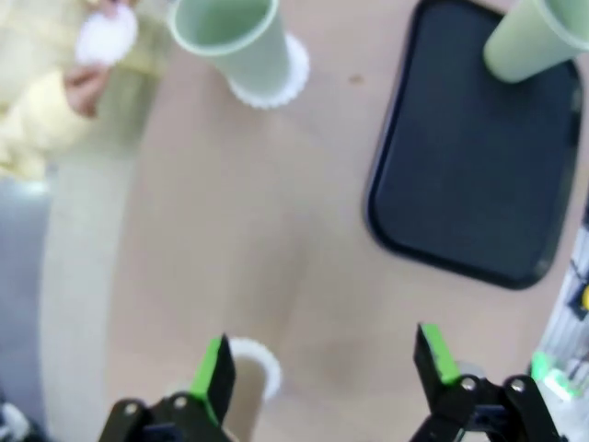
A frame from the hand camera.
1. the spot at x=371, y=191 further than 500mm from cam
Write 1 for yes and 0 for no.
0
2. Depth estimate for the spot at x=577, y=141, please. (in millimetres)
~318mm
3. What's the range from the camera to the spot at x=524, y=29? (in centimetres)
~22.4cm
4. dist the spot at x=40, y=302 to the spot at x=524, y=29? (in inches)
~79.5in
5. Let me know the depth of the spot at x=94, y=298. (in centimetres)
~130.5cm
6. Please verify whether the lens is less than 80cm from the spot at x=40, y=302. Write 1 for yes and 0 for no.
0
